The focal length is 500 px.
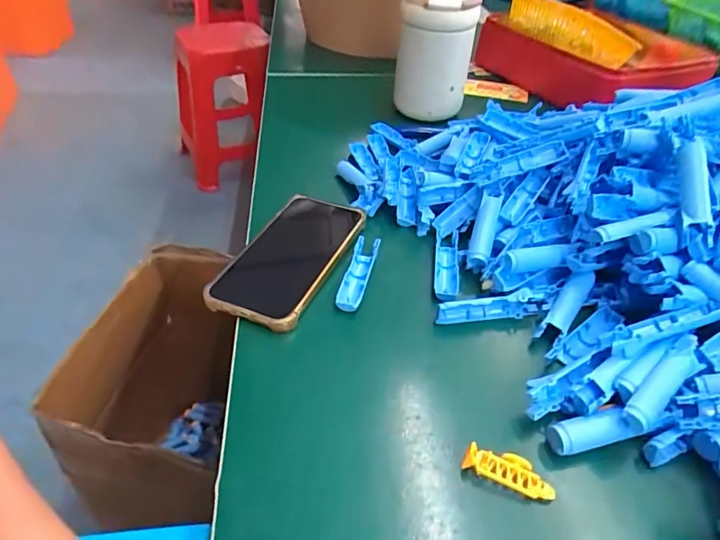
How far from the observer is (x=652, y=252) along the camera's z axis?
1.097ft

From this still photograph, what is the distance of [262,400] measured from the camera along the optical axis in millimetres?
351

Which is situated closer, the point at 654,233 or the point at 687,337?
the point at 687,337

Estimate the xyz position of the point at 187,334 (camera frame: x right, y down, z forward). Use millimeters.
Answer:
(-332, 124, 965)

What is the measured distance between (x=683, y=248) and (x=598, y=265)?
0.178 feet

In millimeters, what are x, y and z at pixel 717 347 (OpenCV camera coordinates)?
(216, 47, 303)

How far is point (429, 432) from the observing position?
13.51 inches

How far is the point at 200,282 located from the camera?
34.30 inches

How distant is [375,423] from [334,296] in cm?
9.6

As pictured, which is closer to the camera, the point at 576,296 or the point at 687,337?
the point at 687,337

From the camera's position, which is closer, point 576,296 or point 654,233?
point 654,233

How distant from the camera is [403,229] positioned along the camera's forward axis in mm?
457

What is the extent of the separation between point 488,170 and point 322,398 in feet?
0.796

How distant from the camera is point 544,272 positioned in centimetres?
39.1

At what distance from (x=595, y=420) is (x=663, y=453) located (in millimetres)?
42

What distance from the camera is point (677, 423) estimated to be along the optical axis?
0.286m

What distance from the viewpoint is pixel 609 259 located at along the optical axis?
38.0 centimetres

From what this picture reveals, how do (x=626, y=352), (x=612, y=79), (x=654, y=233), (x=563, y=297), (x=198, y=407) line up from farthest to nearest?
(x=198, y=407), (x=612, y=79), (x=563, y=297), (x=654, y=233), (x=626, y=352)

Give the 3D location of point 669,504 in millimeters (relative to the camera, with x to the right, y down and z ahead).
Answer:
(178, 135, 288)

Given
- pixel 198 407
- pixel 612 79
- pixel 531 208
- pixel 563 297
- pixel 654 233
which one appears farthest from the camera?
pixel 198 407

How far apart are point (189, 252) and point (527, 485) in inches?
27.68

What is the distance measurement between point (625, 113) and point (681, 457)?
0.292m

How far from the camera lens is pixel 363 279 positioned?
15.37 inches
